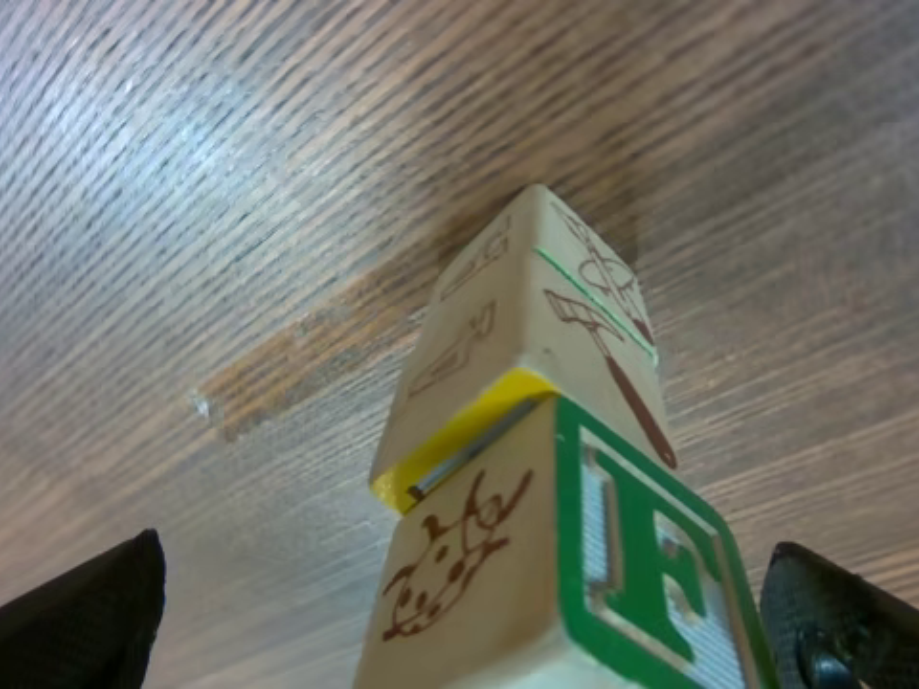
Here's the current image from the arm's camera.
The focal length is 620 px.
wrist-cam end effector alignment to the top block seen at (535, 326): 0.009m to the right, 0.041m up.
